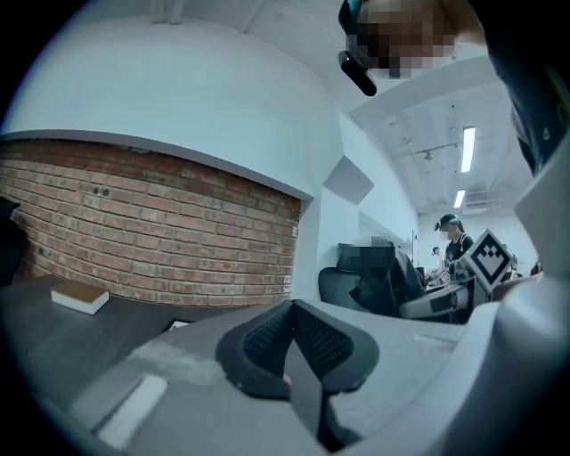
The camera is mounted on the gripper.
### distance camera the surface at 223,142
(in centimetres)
Maybe 48.4 cm.

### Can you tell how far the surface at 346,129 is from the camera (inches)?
The depth is 26.5 in.

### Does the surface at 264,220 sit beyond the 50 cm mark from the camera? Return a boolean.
True

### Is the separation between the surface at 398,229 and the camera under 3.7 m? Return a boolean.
True

